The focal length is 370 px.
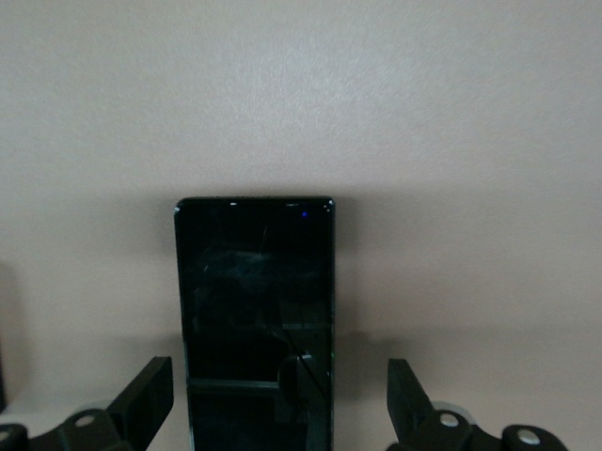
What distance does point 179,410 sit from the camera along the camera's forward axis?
7.25 inches

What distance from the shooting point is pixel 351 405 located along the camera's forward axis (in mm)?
183

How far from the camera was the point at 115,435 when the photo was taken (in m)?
0.099

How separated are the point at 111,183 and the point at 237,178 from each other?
0.057 meters

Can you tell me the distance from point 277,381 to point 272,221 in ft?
0.224

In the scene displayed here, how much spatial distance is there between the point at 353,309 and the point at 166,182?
4.09 inches

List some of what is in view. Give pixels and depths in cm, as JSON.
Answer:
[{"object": "long black phone", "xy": [256, 319], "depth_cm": 15.0}]

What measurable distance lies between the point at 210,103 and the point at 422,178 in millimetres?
98

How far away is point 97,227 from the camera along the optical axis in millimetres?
166

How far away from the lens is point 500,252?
0.547 feet

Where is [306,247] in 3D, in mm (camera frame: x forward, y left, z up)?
(144, -1, -7)

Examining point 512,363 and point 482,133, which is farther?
point 512,363

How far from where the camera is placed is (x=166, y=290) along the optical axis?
172 mm

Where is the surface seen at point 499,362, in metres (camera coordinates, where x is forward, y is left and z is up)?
(0.177, -0.096, -0.065)

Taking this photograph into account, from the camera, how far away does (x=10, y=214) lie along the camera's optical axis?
0.166 m

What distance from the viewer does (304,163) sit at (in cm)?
16.0

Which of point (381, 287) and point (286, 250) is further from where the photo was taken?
point (381, 287)
